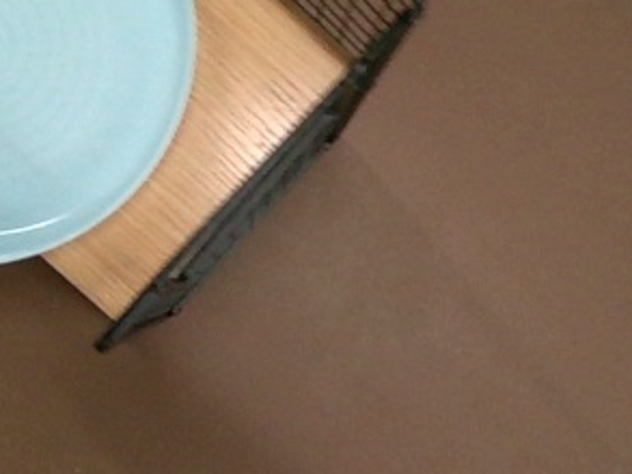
From the camera's viewpoint, the farther of the spot at column 607, row 375 and the spot at column 139, row 222 is the spot at column 607, row 375.
Measured from the camera, the spot at column 553, row 462 is 53 centimeters away.
In this image, the depth of the spot at column 244, row 330 is roughly 52 centimeters.
